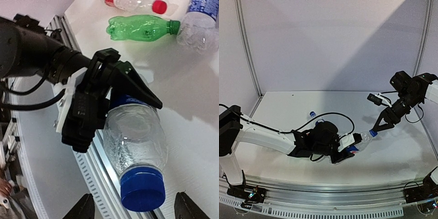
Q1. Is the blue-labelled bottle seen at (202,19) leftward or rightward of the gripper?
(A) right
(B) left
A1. (A)

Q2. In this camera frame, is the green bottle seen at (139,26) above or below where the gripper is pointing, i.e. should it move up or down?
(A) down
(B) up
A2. (B)

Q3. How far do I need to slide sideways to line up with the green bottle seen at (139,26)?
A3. Right: 14 millimetres

